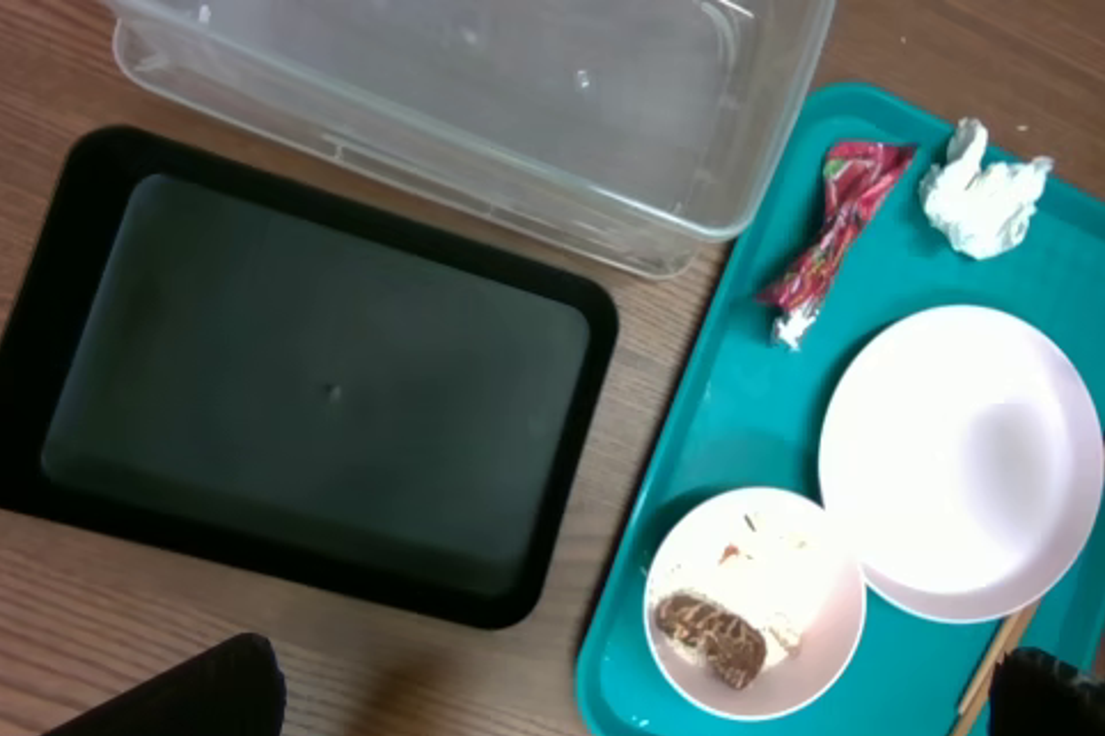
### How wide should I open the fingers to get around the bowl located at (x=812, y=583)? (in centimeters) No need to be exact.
12 centimeters

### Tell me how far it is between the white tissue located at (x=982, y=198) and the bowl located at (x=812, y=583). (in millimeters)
242 millimeters

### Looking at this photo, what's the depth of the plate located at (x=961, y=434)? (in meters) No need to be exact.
0.45 meters

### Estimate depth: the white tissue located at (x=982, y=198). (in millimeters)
429 millimeters

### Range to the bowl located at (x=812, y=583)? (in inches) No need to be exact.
16 inches

